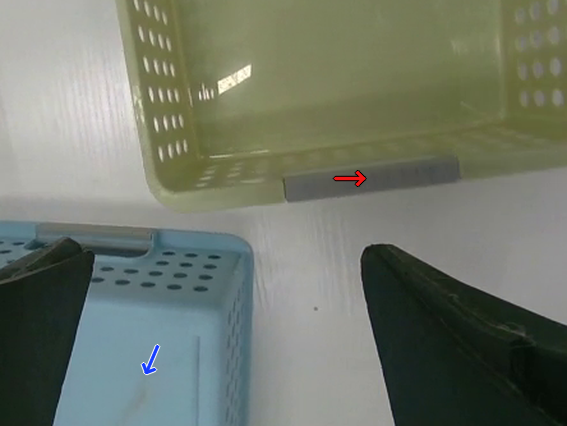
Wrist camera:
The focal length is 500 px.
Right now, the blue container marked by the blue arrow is 14 cm from the gripper tips.
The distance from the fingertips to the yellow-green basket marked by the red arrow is 11 cm.
